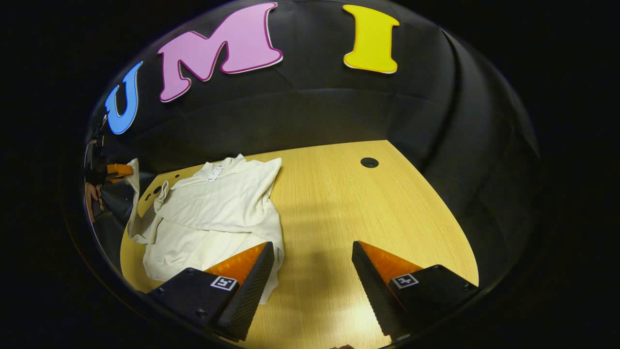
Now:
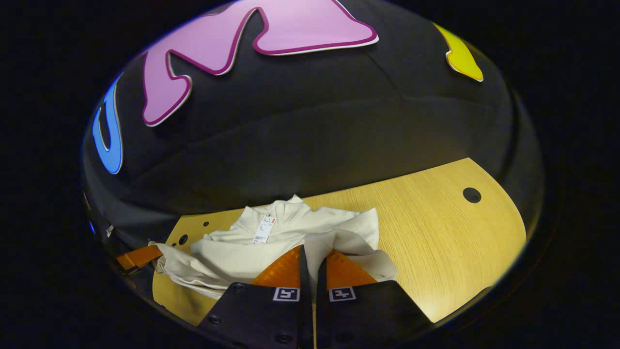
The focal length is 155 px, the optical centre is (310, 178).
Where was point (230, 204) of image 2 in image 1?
[196, 161]
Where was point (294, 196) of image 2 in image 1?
[239, 154]
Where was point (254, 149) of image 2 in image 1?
[216, 119]
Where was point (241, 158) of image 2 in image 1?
[208, 124]
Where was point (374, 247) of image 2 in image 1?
[268, 179]
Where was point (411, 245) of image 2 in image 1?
[300, 184]
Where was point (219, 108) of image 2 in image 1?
[202, 97]
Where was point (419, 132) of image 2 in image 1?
[319, 113]
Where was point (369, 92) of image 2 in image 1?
[277, 90]
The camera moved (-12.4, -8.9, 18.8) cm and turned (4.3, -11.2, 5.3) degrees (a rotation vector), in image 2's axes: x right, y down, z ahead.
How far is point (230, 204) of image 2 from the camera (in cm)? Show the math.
Match in image 1: (196, 161)
Lens distortion: too large to triangulate
Depth ≈ 39.1 cm
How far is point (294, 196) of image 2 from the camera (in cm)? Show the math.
Match in image 1: (239, 154)
Lens distortion: too large to triangulate
Depth ≈ 36.8 cm
